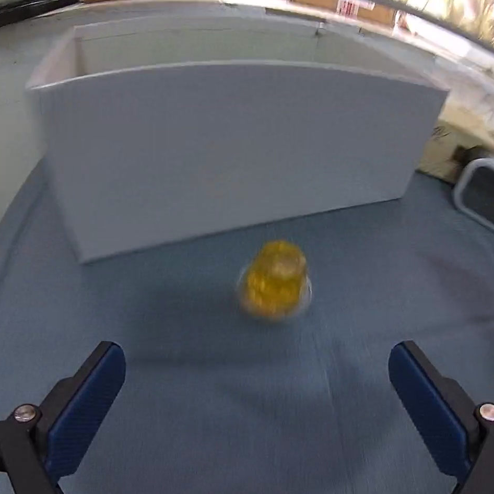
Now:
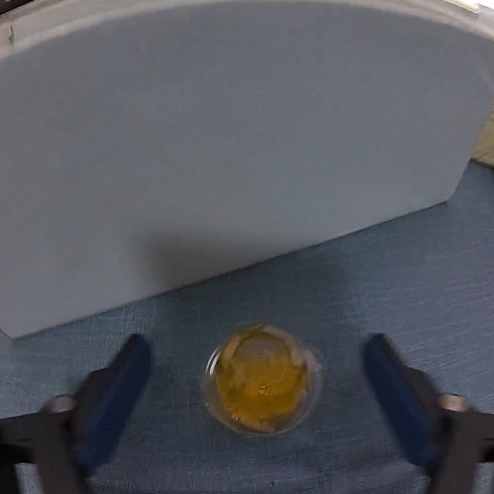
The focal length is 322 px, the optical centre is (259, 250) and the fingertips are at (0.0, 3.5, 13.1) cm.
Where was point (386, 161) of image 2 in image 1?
[354, 163]
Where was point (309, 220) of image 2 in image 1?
[302, 196]
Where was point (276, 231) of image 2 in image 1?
[278, 202]
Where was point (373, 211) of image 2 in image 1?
[345, 198]
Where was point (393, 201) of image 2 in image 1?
[358, 193]
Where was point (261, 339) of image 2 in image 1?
[280, 248]
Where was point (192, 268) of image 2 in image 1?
[222, 220]
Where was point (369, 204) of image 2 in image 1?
[342, 192]
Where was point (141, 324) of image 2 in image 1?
[189, 254]
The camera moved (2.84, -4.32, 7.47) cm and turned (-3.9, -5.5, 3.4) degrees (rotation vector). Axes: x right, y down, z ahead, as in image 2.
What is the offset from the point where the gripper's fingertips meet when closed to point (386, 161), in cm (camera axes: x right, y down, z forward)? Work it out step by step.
In image 1: (354, 163)
Lens distortion: too large to triangulate
Estimated depth ≈ 13.8 cm
Right of the camera ≈ 5.9 cm
Down from the camera ≈ -4.2 cm
From the fingertips = (right, down, depth) - fingertips = (5.9, -4.2, 13.8) - (0.0, 3.5, 13.1) = (5.9, -7.7, 0.7) cm
Between the fingers? no
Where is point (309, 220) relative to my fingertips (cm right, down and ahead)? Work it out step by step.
In image 1: (302, 196)
Lens distortion: small
With the camera's turn undone = (302, 196) rotated by (3.9, 5.5, -3.4) degrees = (331, 169)
Disparity in y = 169 - 220 = -51 px
Pixels from centre = 169 - 250 = -81 px
Depth = (focal length × move down - pixels from centre × move ahead) / disparity = (322 × (-4.32) - (-81) × 7.47) / (-51) = (-1391.04 - (-605.07)) / (-51) = -785.97 / (-51) = 15.4 cm
Right of the camera = (x - centre x) × depth / focal length = (309 - 259) × 15.4 / 322 = 2.4 cm
Down from the camera = (y - centre y) × depth / focal length = (220 - 250) × 15.4 / 322 = -1.4 cm
From the fingertips = (right, down, depth) - fingertips = (2.4, -1.4, 15.4) - (0.0, 3.5, 13.1) = (2.4, -4.9, 2.3) cm
Between the fingers? no
